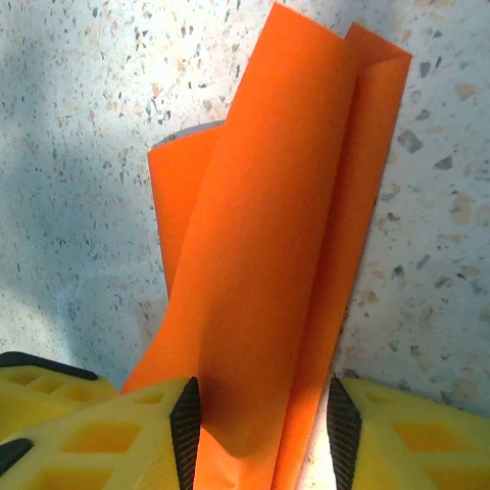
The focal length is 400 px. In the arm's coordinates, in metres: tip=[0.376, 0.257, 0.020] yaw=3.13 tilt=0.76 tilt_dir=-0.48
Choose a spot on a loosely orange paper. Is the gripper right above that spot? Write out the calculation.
Loosely orange paper: pixel (264, 196)
Going straight down, the gripper lands at: (264, 397)
Offset right in the picture: about 0.002 m
Offset up in the picture: about 0.046 m
Picture right, in the arm's axes = (cos(yaw), sin(yaw)) = (cos(3.13), sin(3.13)) = (-1.000, 0.012)
Picture up, in the arm's axes = (-sin(yaw), cos(yaw)) = (-0.012, -1.000)
Move = offset right * picture right + offset up * picture up = 0.002 * (-1.000, 0.012) + 0.046 * (-0.012, -1.000) = (-0.003, -0.046) m
Goal = tip + move = (0.376, 0.257) + (-0.003, -0.046) = (0.373, 0.211) m
Distance to move = sqrt((-0.003)^2 + (-0.046)^2) = 0.046 m
Lined up (within 0.02 m)? 0.046 >= 0.02, so no
